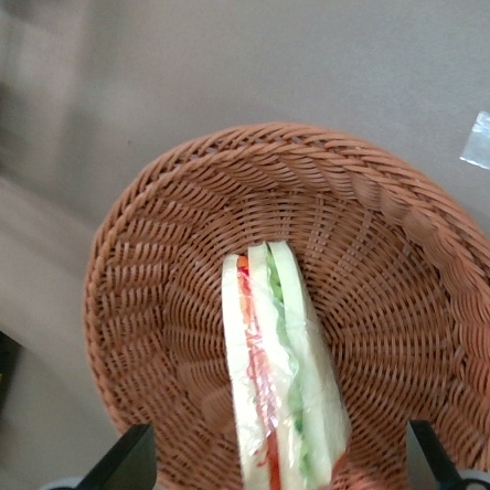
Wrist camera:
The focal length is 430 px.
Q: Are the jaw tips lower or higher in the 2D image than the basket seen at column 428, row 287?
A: lower
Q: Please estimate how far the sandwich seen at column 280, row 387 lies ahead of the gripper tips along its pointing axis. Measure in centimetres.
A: roughly 6 cm
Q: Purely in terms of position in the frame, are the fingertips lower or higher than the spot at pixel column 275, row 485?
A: higher
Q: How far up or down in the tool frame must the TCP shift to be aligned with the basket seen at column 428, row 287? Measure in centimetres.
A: up by 2 cm
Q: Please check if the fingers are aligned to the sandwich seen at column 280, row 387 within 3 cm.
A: yes
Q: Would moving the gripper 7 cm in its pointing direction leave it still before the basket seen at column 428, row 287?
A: yes
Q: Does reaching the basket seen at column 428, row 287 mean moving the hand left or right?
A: right
